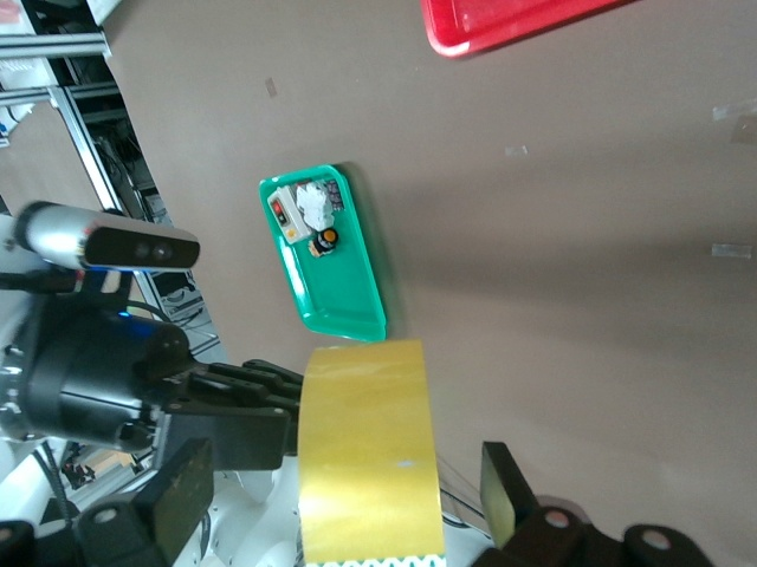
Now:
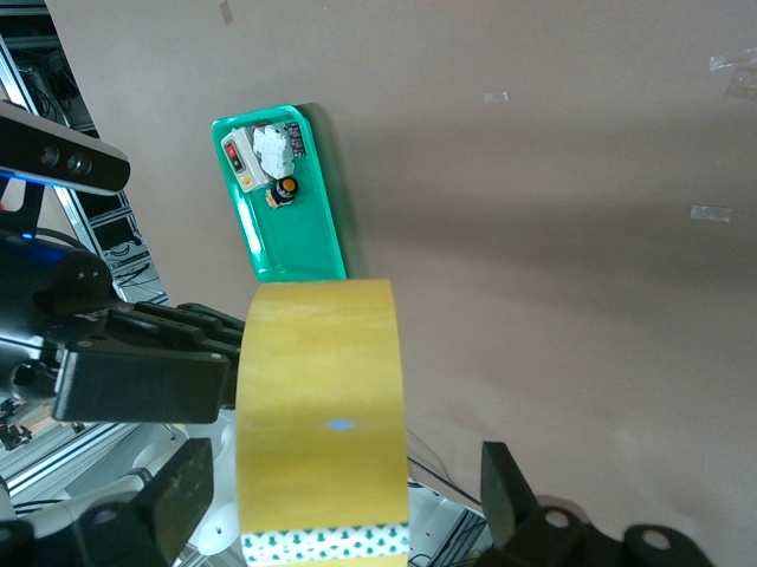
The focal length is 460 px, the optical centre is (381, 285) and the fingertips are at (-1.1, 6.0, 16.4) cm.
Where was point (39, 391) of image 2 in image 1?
[137, 445]
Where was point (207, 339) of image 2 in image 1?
[270, 395]
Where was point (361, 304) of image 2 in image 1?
[397, 364]
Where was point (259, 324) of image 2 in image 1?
[314, 385]
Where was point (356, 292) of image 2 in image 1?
[393, 353]
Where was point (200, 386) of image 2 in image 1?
[267, 438]
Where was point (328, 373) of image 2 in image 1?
[371, 426]
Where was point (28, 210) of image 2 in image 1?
[122, 290]
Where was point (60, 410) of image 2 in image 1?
[159, 462]
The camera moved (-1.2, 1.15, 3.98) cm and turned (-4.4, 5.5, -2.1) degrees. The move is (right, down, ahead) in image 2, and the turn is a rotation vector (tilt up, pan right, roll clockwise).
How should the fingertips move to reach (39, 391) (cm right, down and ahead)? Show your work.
Match in image 1: (137, 445)
Lens distortion: small
Corrected for the turn = (137, 445) rotated by (4.4, -5.5, 2.1) degrees = (78, 404)
Shift in x = 78 − 39 = 39 px
Pixels from centre = 78 − 381 = -303 px
Depth = (focal length × move right − pixels from centre × move ahead) ÷ shift = (460 × (-1.2) − (-303) × 3.98) ÷ 39 = (-552 − (-1205.94)) ÷ 39 = 653.94 ÷ 39 = 16.8 cm
Right of the camera ≈ -12.7 cm
Down from the camera ≈ 4.0 cm
Offset = (right, down, depth) − fingertips = (-12.7, 4.0, 16.8) − (-1.1, 6.0, 16.4) = (-11.6, -2.0, 0.4) cm
Between the fingers? no
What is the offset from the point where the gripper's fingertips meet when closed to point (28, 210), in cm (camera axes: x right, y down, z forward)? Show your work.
Match in image 1: (122, 290)
Lens distortion: small
Corrected for the turn = (122, 290) rotated by (4.4, -5.5, 2.1) degrees = (60, 243)
Shift in y = 243 − 210 = 33 px
Pixels from centre = 243 − 285 = -42 px
Depth = (focal length × move down − pixels from centre × move ahead) ÷ shift = (460 × 1.15 − (-42) × 3.98) ÷ 33 = (529 − (-167.16)) ÷ 33 = 696.16 ÷ 33 = 21.1 cm
Right of the camera ≈ -16.4 cm
Down from the camera ≈ -3.5 cm
Offset = (right, down, depth) − fingertips = (-16.4, -3.5, 21.1) − (-1.1, 6.0, 16.4) = (-15.3, -9.5, 4.7) cm
Between the fingers? no
